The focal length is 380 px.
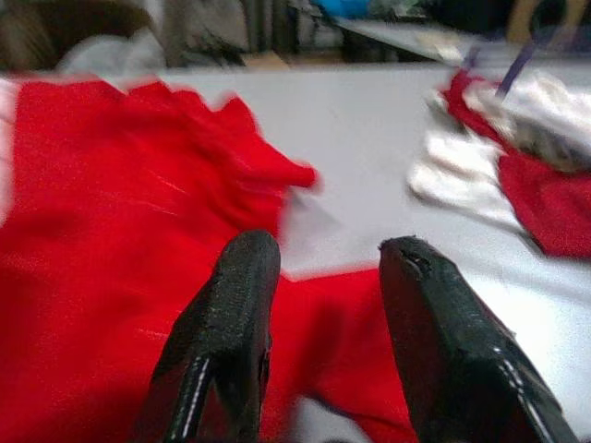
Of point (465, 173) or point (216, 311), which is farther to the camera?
point (465, 173)

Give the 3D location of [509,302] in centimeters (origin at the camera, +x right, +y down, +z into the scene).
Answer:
(12.3, 4.8, 21.9)

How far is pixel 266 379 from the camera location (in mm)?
78

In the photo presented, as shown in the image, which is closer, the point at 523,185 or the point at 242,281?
the point at 242,281

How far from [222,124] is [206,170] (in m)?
0.076

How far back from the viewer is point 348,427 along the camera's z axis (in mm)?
147

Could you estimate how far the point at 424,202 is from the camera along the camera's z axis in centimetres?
30.6

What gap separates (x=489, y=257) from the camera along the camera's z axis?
0.253 metres

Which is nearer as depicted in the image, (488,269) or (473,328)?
(473,328)

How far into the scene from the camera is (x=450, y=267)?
0.244 feet

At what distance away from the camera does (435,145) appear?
1.248 ft

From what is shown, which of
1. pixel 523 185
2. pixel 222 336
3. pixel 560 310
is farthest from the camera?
pixel 523 185

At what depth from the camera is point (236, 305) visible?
65mm

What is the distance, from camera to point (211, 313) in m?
0.063

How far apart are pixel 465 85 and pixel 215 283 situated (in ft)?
1.625

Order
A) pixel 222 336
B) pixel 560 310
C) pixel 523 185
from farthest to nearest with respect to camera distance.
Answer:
pixel 523 185, pixel 560 310, pixel 222 336

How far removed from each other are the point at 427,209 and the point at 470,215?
0.108 ft

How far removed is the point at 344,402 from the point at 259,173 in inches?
6.06

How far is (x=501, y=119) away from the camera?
410 mm

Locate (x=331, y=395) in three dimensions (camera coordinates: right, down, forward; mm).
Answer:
(13, 73, 155)

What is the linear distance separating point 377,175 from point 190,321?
29.3cm

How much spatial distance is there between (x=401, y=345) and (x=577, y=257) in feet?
0.787

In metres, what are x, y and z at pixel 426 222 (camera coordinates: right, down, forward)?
(0.095, 0.002, 0.283)
